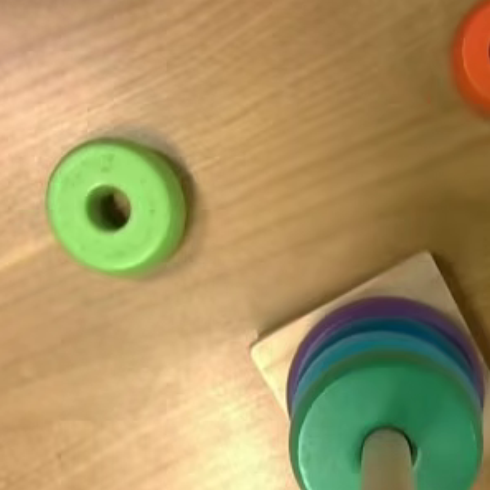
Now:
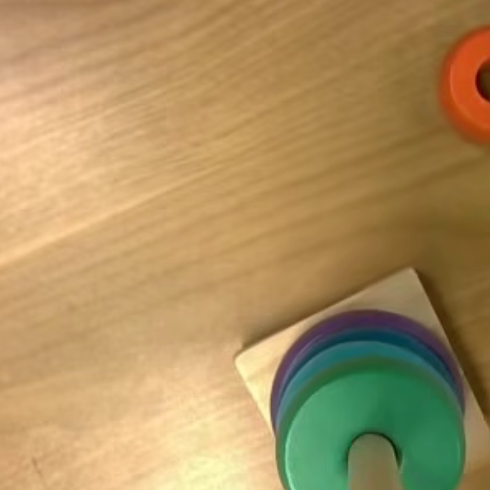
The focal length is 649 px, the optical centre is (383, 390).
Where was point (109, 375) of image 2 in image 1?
[127, 368]
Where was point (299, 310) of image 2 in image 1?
[313, 298]
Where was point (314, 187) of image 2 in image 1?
[325, 170]
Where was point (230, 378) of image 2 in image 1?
[246, 369]
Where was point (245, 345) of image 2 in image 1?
[260, 335]
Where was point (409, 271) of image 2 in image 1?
[425, 254]
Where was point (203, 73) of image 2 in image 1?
[208, 57]
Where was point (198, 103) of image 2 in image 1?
[204, 88]
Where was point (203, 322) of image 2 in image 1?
[218, 312]
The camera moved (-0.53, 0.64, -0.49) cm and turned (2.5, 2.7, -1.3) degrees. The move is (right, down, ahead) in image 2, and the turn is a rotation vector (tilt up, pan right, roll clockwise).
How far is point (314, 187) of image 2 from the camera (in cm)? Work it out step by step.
In image 1: (325, 170)
Lens distortion: small
Corrected for the turn = (325, 170) rotated by (-2.5, -2.7, 1.3) degrees = (300, 199)
Disparity in x = 300 - 314 = -14 px
Pixels from centre = 300 - 383 = -83 px
Depth = (focal length * move right - pixels from centre * move ahead) / disparity = (649 * (-0.53) - (-83) * (-0.49)) / (-14) = (-343.97 - 40.67) / (-14) = -384.64 / (-14) = 27.5 cm
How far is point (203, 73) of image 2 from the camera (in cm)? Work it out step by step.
In image 1: (208, 57)
Lens distortion: too large to triangulate
Estimated depth ~ 26.1 cm
